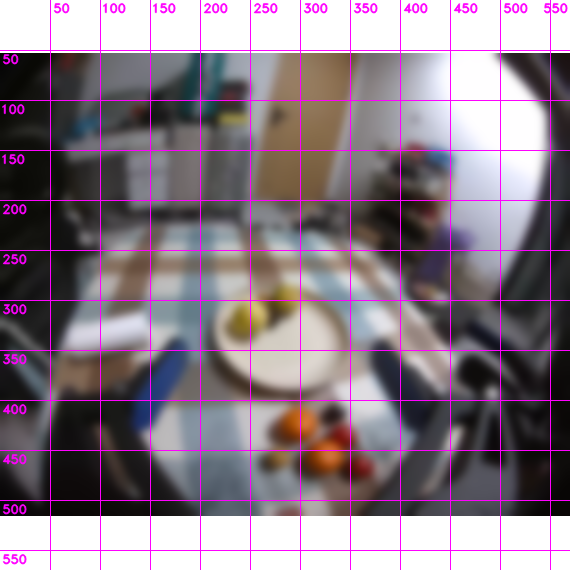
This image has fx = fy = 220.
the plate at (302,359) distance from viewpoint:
291 mm
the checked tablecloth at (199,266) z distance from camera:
426 mm
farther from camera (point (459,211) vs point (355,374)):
point (459,211)
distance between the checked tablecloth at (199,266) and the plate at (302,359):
274 mm
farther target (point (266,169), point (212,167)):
point (266,169)
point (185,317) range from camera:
315 mm
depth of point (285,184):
2345 mm
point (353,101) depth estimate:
1870 mm
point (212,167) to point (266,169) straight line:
812 mm
